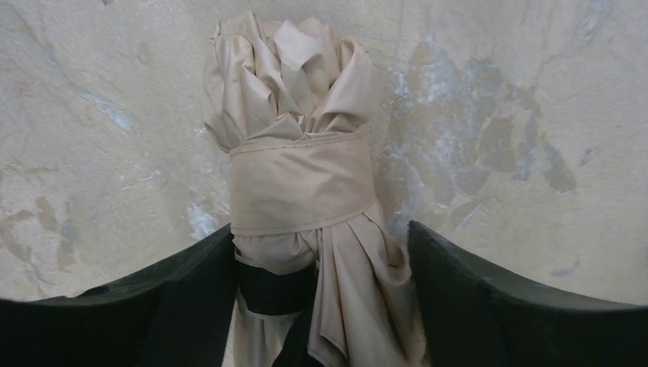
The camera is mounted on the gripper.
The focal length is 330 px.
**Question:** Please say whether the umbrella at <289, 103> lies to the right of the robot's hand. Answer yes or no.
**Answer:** No

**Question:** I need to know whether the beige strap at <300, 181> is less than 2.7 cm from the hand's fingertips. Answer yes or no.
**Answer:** No

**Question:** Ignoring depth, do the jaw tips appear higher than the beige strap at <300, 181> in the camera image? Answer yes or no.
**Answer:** No

